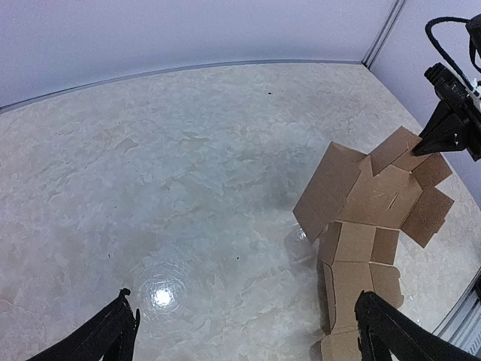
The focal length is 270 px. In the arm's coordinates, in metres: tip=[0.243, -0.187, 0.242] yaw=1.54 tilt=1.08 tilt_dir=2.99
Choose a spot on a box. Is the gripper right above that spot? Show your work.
Box: at (361, 218)
Going straight down, the gripper lands at: (203, 333)
Error right in the picture ≈ 0.215 m
Error up in the picture ≈ 0.144 m
Picture right, in the arm's axes = (cos(yaw), sin(yaw)) = (cos(1.54), sin(1.54)) = (0.031, 1.000)
Picture up, in the arm's axes = (-sin(yaw), cos(yaw)) = (-1.000, 0.031)
Move = error right × picture right + error up × picture up = 0.215 × (0.031, 1.000) + 0.144 × (-1.000, 0.031) = (-0.137, 0.219) m
New position = tip + move = (0.243, -0.187) + (-0.137, 0.219) = (0.106, 0.032) m
Length of the move = √((-0.137)² + 0.219²) = 0.258 m
Lined up (within 0.02 m)? 0.258 ≥ 0.02, so no
